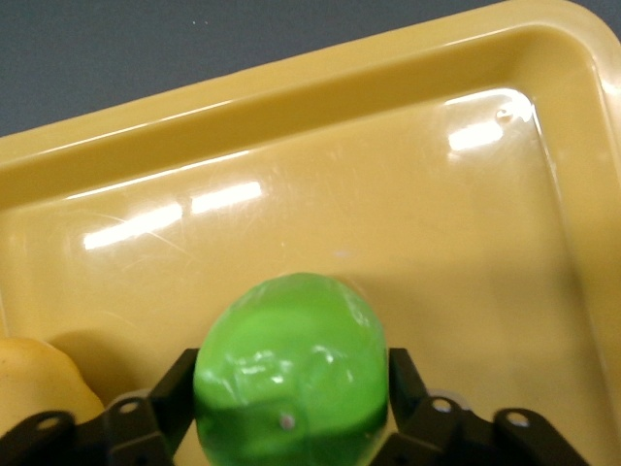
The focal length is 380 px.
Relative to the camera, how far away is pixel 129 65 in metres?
0.19

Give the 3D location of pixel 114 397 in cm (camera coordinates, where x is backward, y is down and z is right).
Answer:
(-18.8, 8.2, -10.1)

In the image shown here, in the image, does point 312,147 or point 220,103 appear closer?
point 220,103

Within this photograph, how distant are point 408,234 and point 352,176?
39 mm

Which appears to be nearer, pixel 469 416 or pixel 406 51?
pixel 469 416

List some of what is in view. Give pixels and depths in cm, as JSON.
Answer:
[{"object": "apple", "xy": [291, 354], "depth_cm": 11.8}, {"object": "tray floor", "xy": [388, 194], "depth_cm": 18.1}, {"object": "potato", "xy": [33, 383], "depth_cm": 14.6}]

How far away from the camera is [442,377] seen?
0.582ft

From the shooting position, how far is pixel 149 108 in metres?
0.16

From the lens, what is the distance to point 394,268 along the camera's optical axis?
180mm

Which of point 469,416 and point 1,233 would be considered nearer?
point 469,416

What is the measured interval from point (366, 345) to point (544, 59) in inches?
5.61

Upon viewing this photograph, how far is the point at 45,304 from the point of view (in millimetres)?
192

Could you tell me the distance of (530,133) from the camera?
175 mm

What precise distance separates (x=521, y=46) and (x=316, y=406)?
162 mm

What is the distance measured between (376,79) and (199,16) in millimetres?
103

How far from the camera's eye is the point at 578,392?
6.77 inches

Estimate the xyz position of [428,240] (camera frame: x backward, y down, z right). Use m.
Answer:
(-0.179, 0.003, 0.055)

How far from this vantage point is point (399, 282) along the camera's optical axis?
0.590ft
